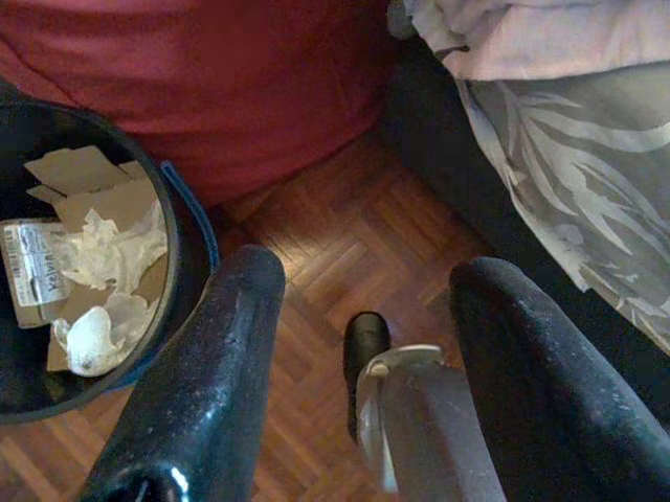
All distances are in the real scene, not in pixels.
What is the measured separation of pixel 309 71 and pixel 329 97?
0.067 metres

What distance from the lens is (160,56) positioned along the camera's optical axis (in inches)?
13.14

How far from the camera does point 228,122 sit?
450 mm

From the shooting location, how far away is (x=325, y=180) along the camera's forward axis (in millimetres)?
669

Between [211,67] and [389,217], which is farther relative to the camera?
[389,217]

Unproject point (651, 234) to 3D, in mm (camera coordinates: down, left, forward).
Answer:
(-14, -262, 344)

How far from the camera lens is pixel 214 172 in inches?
20.59

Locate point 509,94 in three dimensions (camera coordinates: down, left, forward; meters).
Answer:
(-0.135, -0.150, 0.359)

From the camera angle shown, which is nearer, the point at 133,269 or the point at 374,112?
the point at 133,269

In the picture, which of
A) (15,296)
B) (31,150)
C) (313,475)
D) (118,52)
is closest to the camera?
(118,52)

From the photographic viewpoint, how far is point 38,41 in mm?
279

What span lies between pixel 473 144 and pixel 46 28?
380mm

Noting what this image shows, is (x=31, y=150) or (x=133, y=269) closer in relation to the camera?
(x=31, y=150)

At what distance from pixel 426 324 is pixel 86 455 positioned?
1.817 ft

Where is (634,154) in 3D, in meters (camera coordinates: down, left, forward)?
(-0.071, -0.218, 0.302)

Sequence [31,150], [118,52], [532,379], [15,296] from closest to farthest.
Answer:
[532,379] → [118,52] → [31,150] → [15,296]

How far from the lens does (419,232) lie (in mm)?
663

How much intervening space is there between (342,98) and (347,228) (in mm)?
204

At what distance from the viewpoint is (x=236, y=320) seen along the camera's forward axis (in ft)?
0.222

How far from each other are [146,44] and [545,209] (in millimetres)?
386

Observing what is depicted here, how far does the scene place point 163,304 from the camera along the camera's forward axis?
0.371 meters

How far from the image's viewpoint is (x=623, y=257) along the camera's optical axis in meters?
0.389

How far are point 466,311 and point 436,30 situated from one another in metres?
0.311
